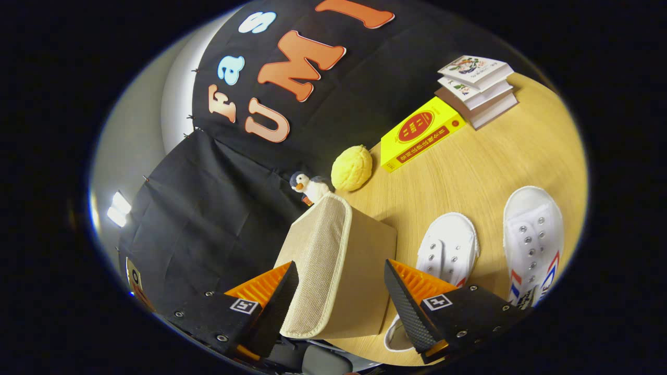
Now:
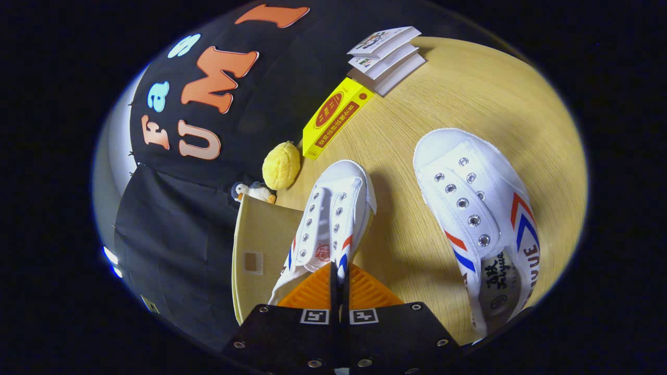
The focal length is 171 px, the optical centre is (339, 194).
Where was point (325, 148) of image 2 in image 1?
[405, 164]
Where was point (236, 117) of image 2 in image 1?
[313, 108]
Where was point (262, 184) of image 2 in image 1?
[325, 180]
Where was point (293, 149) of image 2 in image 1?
[367, 154]
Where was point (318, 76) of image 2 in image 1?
[405, 86]
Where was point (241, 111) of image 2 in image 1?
[318, 103]
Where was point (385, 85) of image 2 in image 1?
[480, 119]
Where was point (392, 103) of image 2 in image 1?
[484, 139]
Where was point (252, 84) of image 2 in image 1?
[336, 79]
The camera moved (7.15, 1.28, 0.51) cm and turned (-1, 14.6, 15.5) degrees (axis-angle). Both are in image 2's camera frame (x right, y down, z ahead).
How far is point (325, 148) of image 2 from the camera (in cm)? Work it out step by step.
Same point in image 1: (405, 164)
Lens distortion: too large to triangulate
Depth by eye ~ 44.6 cm
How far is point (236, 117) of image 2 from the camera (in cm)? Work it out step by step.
Same point in image 1: (313, 108)
Lens distortion: too large to triangulate
Depth by eye ~ 62.7 cm
